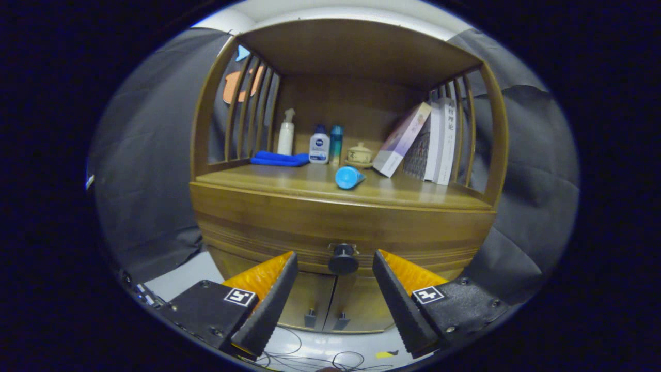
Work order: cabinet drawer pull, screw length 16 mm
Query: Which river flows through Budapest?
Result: The Danube
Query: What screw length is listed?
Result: The listed screw length is 16 mm.
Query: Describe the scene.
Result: A wooden cabinet with an open shelf stands in front of dark fabric. The shelf holds bottles, a small pot, a blue cloth and some books or boxes, with a drawer below. Two black and orange gripper fingers reach in from the bottom of the view.
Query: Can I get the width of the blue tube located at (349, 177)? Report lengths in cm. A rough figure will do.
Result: Roughly 4 centimetres
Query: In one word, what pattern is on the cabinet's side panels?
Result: Slats
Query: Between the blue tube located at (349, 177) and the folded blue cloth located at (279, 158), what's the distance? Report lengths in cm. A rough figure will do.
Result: Roughly 25 centimetres
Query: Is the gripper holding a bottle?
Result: No, the gripper fingers are open and empty.
